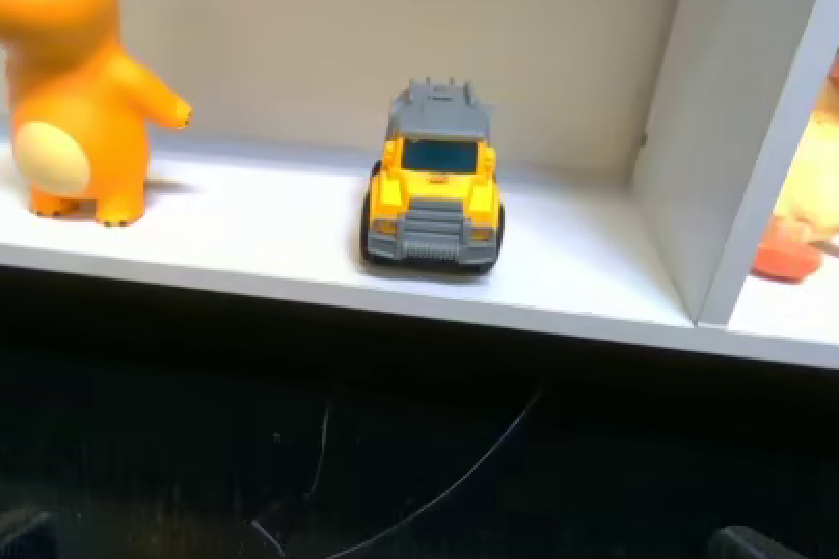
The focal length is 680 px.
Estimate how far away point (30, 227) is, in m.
0.342
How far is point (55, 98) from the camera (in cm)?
30.6
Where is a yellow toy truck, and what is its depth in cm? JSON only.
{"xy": [435, 175], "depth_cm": 28.9}
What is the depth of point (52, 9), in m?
0.278
